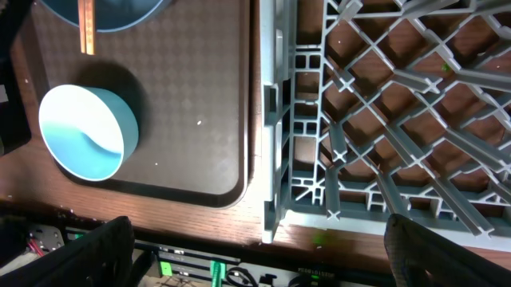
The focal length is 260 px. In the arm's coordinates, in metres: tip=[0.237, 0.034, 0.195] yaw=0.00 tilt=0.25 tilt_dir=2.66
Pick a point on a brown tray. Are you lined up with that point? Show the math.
Brown tray: pixel (169, 63)
Where the gripper would land: (294, 121)
Error right in the image ≈ -0.147 m
Error up in the image ≈ 0.056 m
Image right, in the arm's axes = (cos(yaw), sin(yaw)) = (cos(0.00), sin(0.00)) = (1.000, 0.000)
Image up, in the arm's axes = (-sin(yaw), cos(yaw)) = (0.000, 1.000)
Move = error right * image right + error up * image up = -0.147 * (1.000, 0.000) + 0.056 * (0.000, 1.000) = (-0.147, 0.056) m
Target = tip + move = (0.237, 0.034) + (-0.147, 0.056) = (0.090, 0.090) m
Distance to move = sqrt((-0.147)^2 + 0.056^2) = 0.157 m
Lined up (within 0.02 m)? 0.157 >= 0.02, so no
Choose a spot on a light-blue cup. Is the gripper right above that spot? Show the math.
Light-blue cup: pixel (88, 122)
Where the gripper would land: (294, 121)
Error right in the image ≈ -0.277 m
Error up in the image ≈ -0.021 m
Image right, in the arm's axes = (cos(yaw), sin(yaw)) = (cos(0.00), sin(0.00)) = (1.000, 0.000)
Image up, in the arm's axes = (-sin(yaw), cos(yaw)) = (0.000, 1.000)
Move = error right * image right + error up * image up = -0.277 * (1.000, 0.000) + (-0.021) * (0.000, 1.000) = (-0.277, -0.021) m
Target = tip + move = (0.237, 0.034) + (-0.277, -0.021) = (-0.040, 0.013) m
Distance to move = sqrt((-0.277)^2 + (-0.021)^2) = 0.278 m
Lined up (within 0.02 m)? 0.278 >= 0.02, so no
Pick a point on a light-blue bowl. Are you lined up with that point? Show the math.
Light-blue bowl: pixel (120, 13)
Where the gripper would land: (294, 121)
Error right in the image ≈ -0.196 m
Error up in the image ≈ 0.110 m
Image right, in the arm's axes = (cos(yaw), sin(yaw)) = (cos(0.00), sin(0.00)) = (1.000, 0.000)
Image up, in the arm's axes = (-sin(yaw), cos(yaw)) = (0.000, 1.000)
Move = error right * image right + error up * image up = -0.196 * (1.000, 0.000) + 0.110 * (0.000, 1.000) = (-0.196, 0.110) m
Target = tip + move = (0.237, 0.034) + (-0.196, 0.110) = (0.041, 0.144) m
Distance to move = sqrt((-0.196)^2 + 0.110^2) = 0.225 m
Lined up (within 0.02 m)? 0.225 >= 0.02, so no
